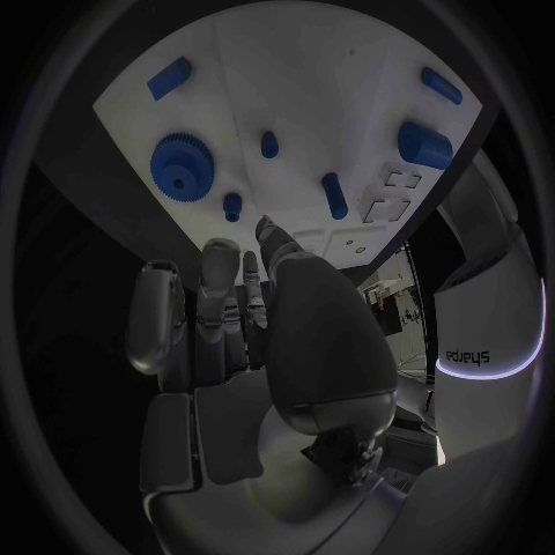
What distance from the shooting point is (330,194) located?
0.431ft

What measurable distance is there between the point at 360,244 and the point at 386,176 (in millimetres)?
146

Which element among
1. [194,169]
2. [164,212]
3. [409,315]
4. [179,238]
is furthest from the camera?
[409,315]

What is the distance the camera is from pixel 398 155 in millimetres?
122

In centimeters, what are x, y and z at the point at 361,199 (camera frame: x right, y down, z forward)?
(12.0, -8.6, 18.1)

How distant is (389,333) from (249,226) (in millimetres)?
1732

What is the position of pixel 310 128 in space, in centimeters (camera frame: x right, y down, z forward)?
(2.9, -9.4, 9.8)

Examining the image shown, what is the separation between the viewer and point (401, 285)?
1.839 m

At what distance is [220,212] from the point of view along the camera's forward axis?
18.1 centimetres

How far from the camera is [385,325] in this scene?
53.30 inches

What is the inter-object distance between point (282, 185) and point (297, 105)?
0.221 ft

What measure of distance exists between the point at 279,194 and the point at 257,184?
2.7cm

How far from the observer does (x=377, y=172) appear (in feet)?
0.479

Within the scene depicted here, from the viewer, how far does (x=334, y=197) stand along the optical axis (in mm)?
128

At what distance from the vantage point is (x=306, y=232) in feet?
0.776

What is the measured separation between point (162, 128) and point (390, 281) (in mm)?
1828

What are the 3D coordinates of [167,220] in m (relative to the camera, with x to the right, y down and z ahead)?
(-0.145, -0.063, 0.175)

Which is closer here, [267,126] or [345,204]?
[267,126]

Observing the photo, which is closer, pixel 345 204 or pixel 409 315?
pixel 345 204

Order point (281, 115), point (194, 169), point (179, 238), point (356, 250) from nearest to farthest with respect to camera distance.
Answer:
point (281, 115)
point (194, 169)
point (179, 238)
point (356, 250)

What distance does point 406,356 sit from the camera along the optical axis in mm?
2172

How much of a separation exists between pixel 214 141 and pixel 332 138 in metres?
0.101

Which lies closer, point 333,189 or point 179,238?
point 333,189
